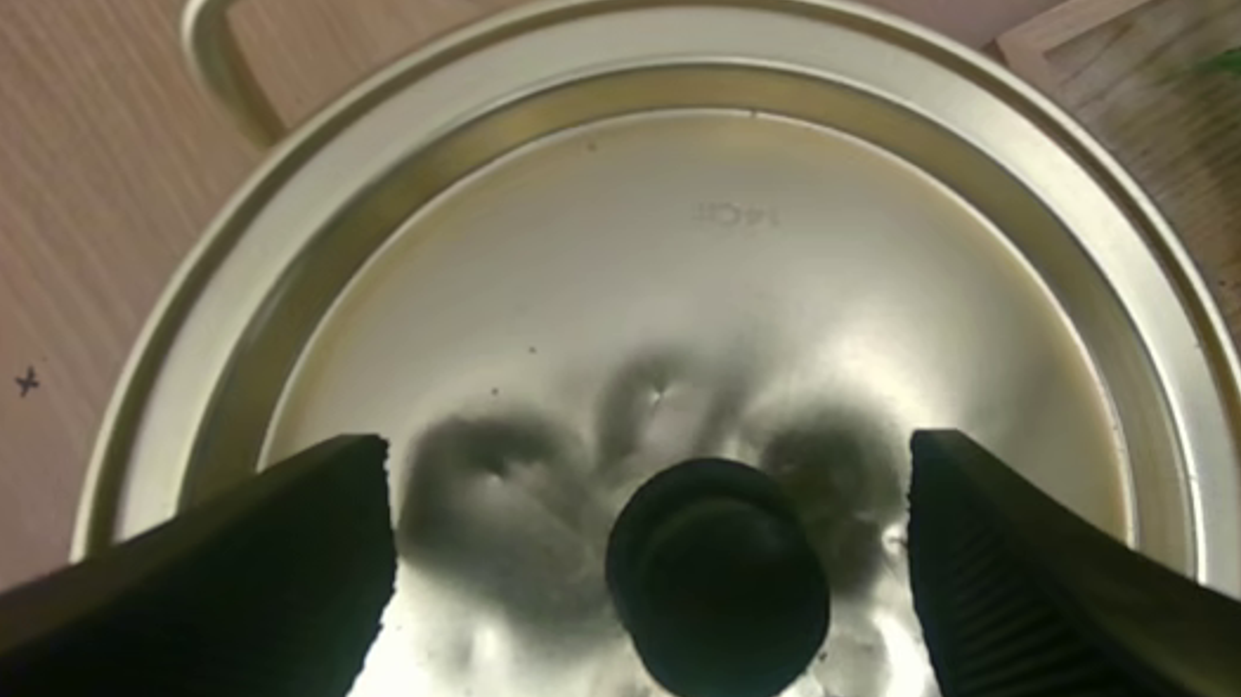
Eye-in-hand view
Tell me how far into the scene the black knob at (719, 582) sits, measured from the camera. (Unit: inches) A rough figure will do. 4 inches
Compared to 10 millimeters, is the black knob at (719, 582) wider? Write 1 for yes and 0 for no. 1
